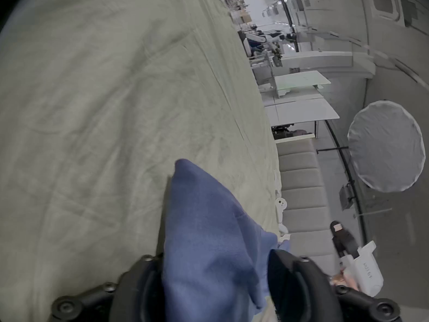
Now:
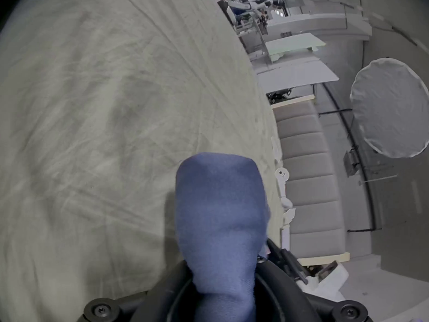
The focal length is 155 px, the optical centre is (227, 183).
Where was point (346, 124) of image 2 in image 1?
[345, 159]
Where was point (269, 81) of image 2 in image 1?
[275, 114]
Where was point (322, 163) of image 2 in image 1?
[317, 196]
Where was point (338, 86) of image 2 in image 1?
[339, 123]
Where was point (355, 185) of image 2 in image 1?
[350, 218]
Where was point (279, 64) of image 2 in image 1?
[285, 99]
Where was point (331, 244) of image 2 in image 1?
[321, 268]
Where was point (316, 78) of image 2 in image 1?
[318, 115]
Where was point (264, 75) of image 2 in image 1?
[271, 108]
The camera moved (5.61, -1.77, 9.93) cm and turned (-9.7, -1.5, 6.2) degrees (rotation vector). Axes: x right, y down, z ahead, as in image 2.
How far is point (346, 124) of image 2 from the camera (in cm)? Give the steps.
In image 1: (345, 159)
Lens distortion: too large to triangulate
Depth ≈ 563.9 cm
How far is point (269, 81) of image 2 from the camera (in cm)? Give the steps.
In image 1: (275, 114)
Lens distortion: too large to triangulate
Depth ≈ 254.7 cm
